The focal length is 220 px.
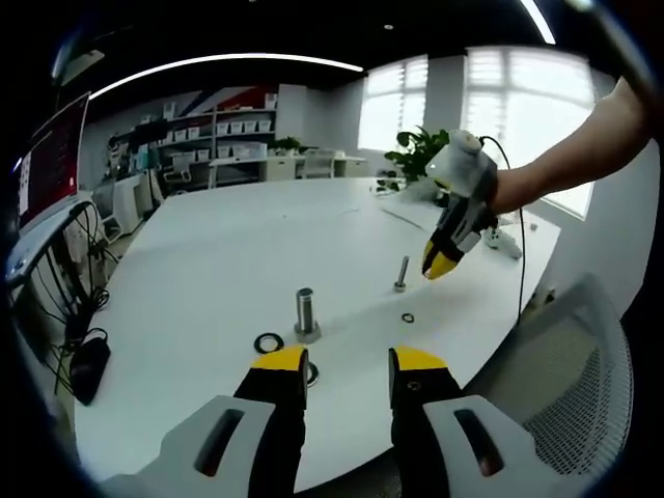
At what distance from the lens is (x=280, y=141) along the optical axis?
3.094 meters

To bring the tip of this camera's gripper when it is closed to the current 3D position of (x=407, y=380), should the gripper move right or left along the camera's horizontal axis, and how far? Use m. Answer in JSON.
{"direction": "right", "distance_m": 0.028}

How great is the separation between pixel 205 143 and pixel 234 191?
4555 millimetres

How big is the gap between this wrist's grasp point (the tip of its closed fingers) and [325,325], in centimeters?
15.9

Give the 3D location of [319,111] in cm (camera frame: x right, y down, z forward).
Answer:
(-68.1, -372.8, 493.6)

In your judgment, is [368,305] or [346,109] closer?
[368,305]

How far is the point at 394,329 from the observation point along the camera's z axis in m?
0.275

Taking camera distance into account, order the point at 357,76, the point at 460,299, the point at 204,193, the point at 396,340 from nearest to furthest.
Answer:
the point at 396,340
the point at 460,299
the point at 204,193
the point at 357,76

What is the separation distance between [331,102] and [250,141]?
7.643 feet

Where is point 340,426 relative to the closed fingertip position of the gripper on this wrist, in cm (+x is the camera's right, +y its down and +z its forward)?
(-0.1, 11.0, 3.2)

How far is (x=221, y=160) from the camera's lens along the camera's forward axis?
283.4 cm

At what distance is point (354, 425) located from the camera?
15.8cm

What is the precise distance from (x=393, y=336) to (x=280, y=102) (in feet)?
19.234

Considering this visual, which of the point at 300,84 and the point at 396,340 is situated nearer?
the point at 396,340

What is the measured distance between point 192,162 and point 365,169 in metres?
3.895

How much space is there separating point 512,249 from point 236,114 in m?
5.625

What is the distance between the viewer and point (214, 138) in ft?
12.785

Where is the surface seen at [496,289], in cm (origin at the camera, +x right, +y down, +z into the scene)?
(31.0, 7.6, 36.7)

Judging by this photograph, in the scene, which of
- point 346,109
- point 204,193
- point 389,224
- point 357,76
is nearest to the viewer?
point 389,224

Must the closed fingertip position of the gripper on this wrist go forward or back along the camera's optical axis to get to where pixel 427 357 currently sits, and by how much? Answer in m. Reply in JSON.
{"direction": "back", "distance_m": 0.033}

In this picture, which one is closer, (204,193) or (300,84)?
(204,193)

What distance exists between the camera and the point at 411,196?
934 millimetres

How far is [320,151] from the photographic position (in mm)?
3004

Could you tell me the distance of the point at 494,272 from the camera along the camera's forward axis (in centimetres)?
43.0

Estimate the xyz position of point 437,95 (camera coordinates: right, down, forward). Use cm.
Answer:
(128.0, -216.6, 227.5)

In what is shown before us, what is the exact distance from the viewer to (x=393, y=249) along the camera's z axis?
487 millimetres

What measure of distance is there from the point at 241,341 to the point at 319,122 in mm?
6019
